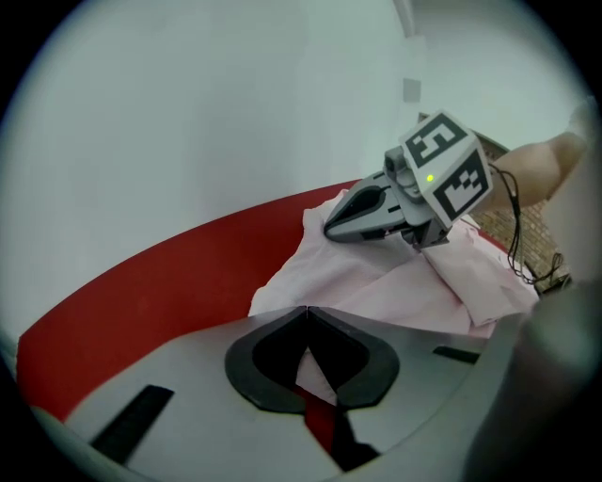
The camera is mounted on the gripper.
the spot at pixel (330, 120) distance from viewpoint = 32.5cm
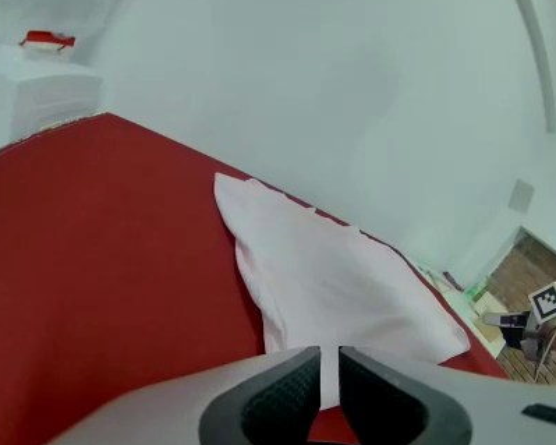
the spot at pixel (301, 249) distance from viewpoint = 34.1cm
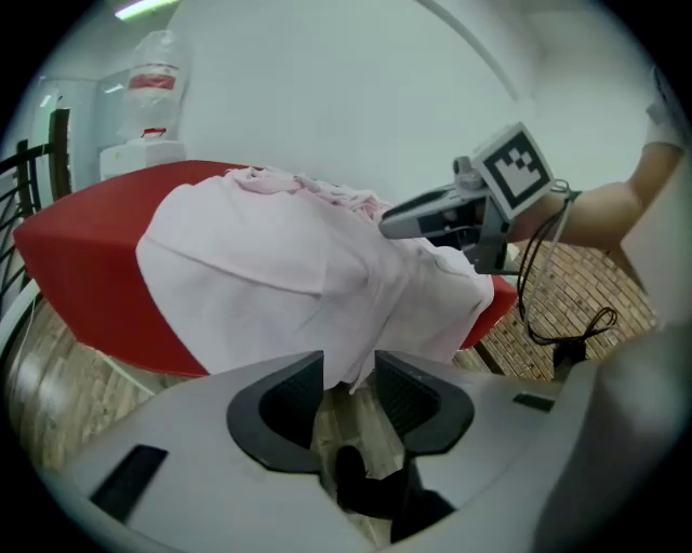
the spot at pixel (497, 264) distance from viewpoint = 15.6cm
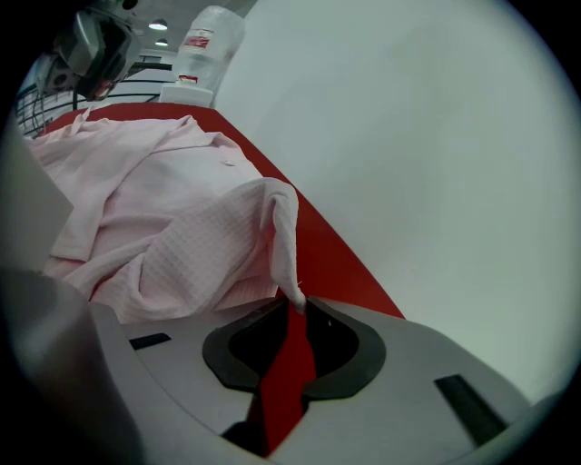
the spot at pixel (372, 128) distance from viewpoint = 19.8cm
